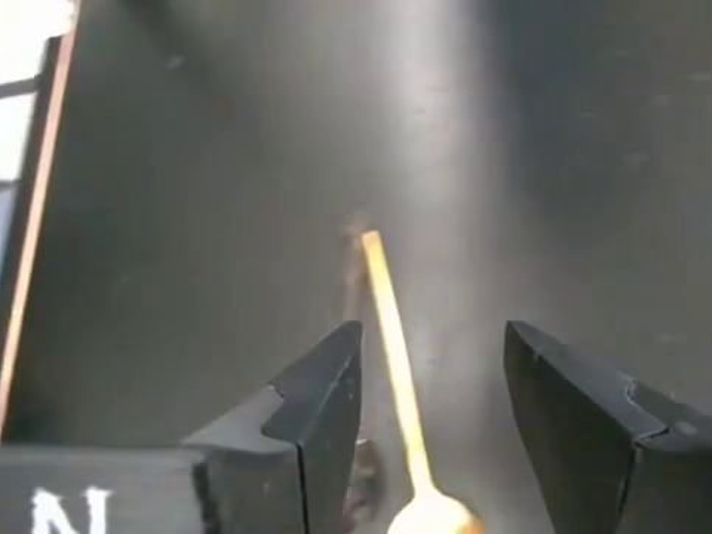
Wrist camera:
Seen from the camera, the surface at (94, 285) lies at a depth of 33 cm.
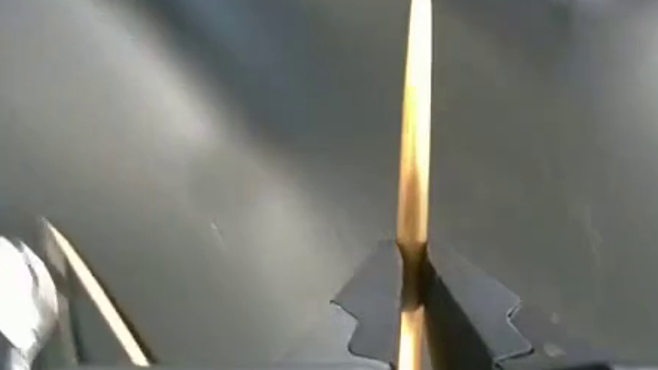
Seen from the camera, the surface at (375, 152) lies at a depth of 26 cm.
